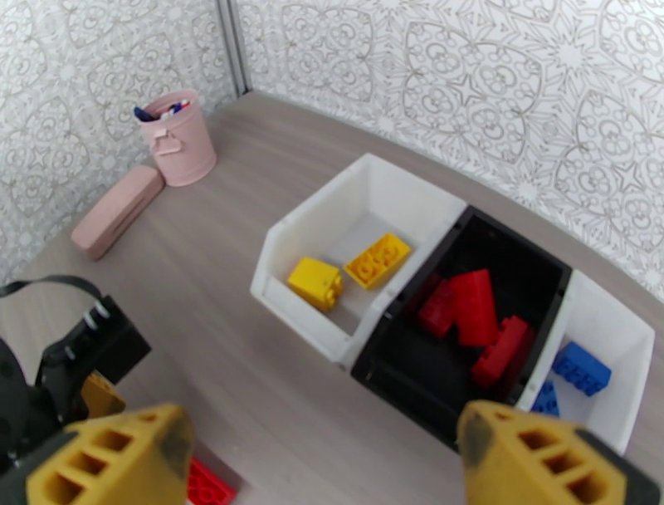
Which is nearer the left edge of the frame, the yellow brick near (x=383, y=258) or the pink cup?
the pink cup
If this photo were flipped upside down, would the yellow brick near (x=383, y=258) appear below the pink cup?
no
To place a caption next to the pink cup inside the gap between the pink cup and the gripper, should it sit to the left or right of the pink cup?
right
